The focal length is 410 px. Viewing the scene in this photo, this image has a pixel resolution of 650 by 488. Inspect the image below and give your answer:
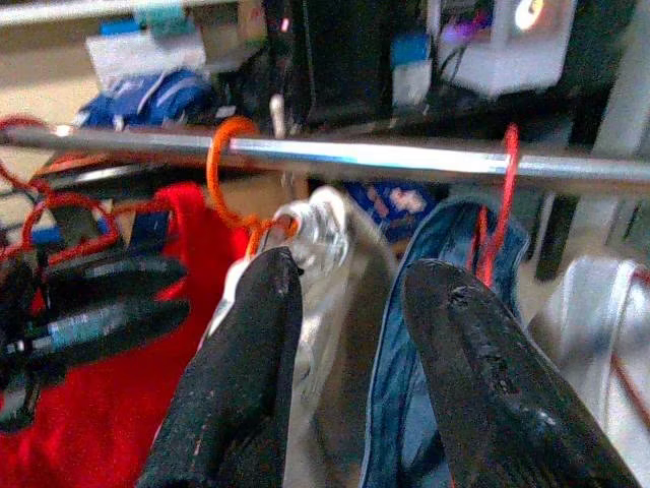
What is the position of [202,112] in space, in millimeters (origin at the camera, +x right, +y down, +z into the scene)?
(-299, -308, 1011)

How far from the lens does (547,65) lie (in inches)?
36.62

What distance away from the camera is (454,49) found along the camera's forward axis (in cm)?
102.9

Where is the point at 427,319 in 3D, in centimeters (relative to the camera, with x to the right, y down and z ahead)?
(2.1, 1.7, 8.4)

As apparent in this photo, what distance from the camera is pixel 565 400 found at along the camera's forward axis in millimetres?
59

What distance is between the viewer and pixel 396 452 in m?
0.266

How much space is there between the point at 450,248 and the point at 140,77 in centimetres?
105.3

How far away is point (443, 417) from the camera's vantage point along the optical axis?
0.076 metres

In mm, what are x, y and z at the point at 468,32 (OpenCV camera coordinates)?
(355, -506, 1009)

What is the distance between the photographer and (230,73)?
1.018m

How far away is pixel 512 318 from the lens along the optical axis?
7.1 cm

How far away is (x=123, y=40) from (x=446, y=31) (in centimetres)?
85.2

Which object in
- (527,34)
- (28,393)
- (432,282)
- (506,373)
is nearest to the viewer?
(506,373)

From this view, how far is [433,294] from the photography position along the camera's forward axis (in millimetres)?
84

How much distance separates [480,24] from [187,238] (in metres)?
1.011

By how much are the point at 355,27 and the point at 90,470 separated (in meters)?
0.861

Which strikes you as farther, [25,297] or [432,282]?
[25,297]

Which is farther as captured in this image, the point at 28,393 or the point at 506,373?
the point at 28,393

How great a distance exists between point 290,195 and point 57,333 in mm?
677

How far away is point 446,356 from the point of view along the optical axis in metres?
0.074

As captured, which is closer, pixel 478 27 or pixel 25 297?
pixel 25 297

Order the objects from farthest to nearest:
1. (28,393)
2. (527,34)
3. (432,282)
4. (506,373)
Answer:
(527,34) > (28,393) > (432,282) > (506,373)

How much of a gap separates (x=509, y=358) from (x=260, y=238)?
24.2cm
